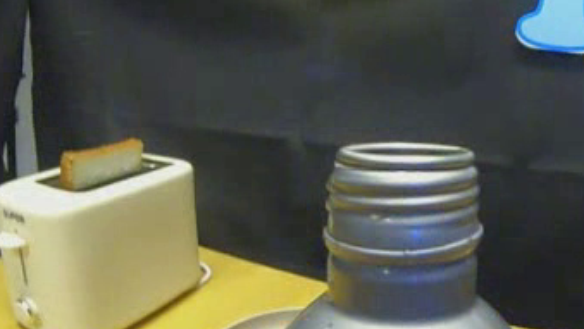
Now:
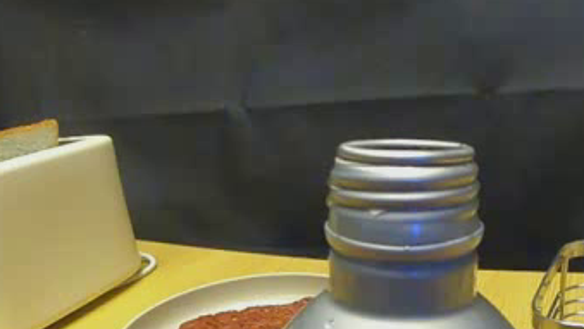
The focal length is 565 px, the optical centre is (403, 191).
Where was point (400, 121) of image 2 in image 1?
hidden
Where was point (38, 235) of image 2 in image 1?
[122, 250]
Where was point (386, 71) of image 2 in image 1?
[436, 131]
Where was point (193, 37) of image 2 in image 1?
[264, 65]
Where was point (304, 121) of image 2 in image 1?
hidden
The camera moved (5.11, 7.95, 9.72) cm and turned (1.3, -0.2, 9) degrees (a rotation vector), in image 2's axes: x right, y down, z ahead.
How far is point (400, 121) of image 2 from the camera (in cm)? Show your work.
Same point in image 1: hidden, so can't triangulate
Estimated depth ≈ 63.6 cm
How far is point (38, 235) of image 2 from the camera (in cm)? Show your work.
Same point in image 1: (122, 250)
Lens distortion: too large to triangulate
Estimated depth ≈ 41.8 cm
